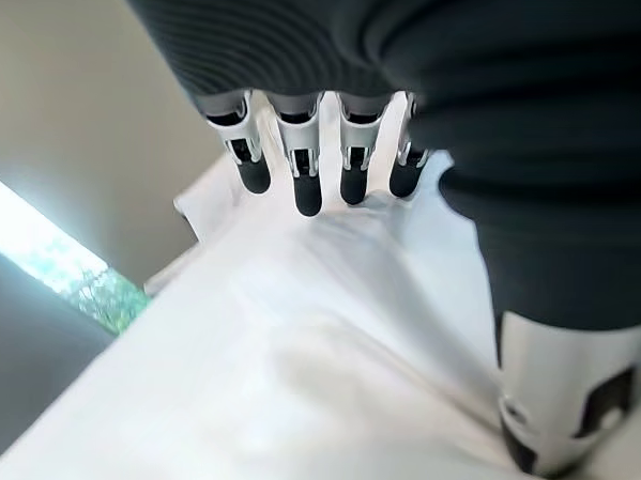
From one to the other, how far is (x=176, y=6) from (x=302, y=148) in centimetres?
9.0

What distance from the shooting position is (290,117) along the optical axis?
0.137 m

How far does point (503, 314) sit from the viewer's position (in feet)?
0.229

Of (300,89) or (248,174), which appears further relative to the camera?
(248,174)

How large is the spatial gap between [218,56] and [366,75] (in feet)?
0.107

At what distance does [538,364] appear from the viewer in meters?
0.069

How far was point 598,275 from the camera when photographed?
0.179 feet

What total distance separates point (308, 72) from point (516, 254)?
57 millimetres

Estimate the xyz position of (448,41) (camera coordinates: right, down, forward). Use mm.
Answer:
(18, -28, 49)

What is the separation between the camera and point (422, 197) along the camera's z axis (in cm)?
19.7

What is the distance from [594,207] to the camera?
0.049 metres

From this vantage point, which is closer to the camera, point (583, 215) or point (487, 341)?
point (583, 215)

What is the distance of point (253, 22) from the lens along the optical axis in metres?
0.066

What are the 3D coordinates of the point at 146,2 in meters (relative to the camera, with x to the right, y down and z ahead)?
(-0.034, -0.046, 0.068)

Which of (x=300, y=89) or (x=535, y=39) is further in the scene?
(x=300, y=89)

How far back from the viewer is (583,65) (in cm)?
4.4

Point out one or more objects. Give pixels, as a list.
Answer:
- white cloth [296,369]
